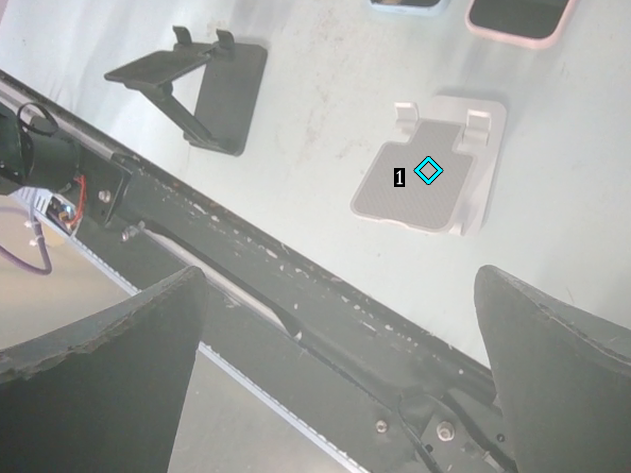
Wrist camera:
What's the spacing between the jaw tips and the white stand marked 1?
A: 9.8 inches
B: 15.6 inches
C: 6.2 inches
C
